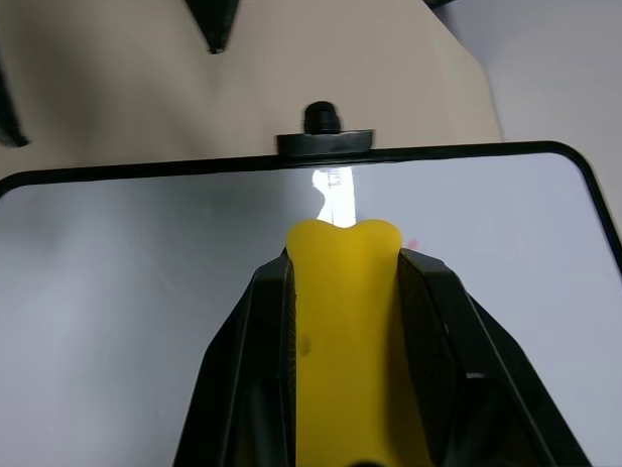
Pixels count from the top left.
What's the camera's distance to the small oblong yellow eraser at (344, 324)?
I'd say 9.2 centimetres.
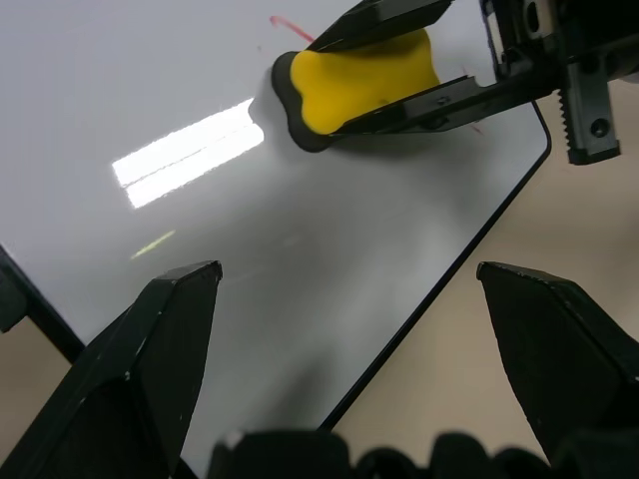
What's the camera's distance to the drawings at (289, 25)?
I'd say 16.5 centimetres.
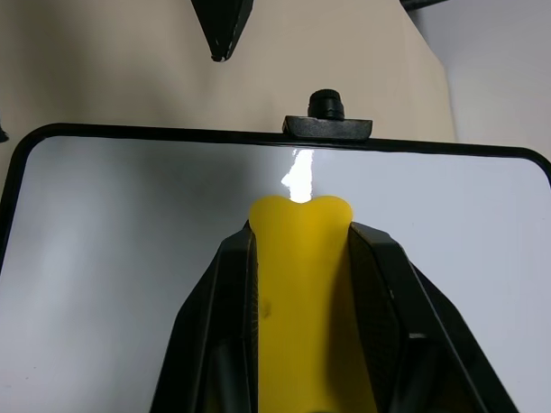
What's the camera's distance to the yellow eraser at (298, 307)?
I'd say 9.0 centimetres.
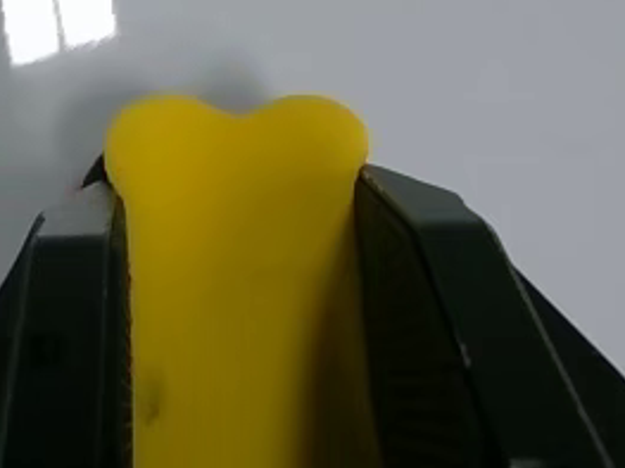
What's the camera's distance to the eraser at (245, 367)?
I'd say 8.9 centimetres.
